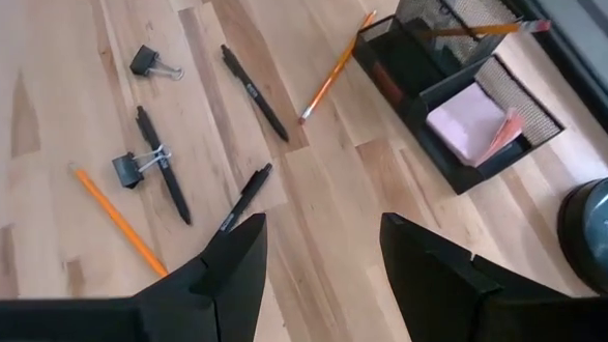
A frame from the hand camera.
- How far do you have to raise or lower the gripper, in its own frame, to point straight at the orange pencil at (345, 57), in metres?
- Shift 0.039 m up.
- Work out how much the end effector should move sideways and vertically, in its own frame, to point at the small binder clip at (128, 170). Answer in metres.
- Go 0.179 m left and 0.064 m down.
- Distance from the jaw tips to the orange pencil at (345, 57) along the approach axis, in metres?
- 0.316 m along the approach axis.
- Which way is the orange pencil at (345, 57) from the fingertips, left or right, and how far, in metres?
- It's 0.044 m right.
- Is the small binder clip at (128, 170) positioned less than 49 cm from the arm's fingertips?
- yes
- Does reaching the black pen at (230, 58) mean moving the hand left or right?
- Left, I think.
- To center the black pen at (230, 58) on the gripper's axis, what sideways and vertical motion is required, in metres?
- Go 0.088 m left and 0.038 m up.
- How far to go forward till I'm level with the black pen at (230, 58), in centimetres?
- I'd say 30.8 cm.
